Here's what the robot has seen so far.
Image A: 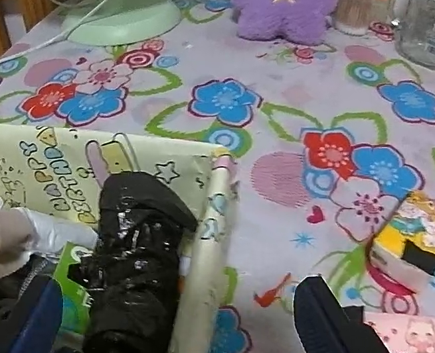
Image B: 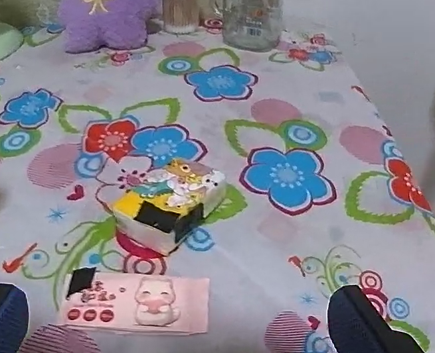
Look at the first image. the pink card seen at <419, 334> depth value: 229 mm
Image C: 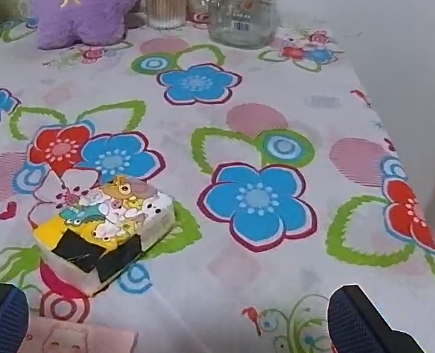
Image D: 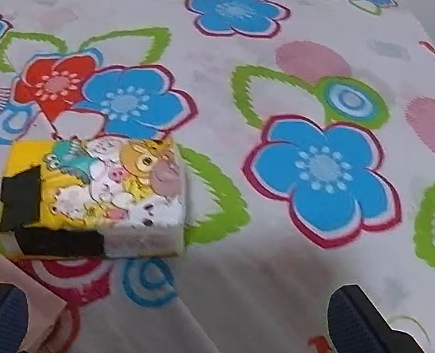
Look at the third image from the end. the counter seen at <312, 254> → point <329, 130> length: 165 mm
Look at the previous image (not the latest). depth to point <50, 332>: 187 mm
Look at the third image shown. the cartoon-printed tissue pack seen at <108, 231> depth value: 226 mm
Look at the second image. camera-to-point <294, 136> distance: 391 mm
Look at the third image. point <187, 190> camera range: 288 mm
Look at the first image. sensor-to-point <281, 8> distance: 486 mm
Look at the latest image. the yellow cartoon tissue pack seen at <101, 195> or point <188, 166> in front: the yellow cartoon tissue pack seen at <101, 195>
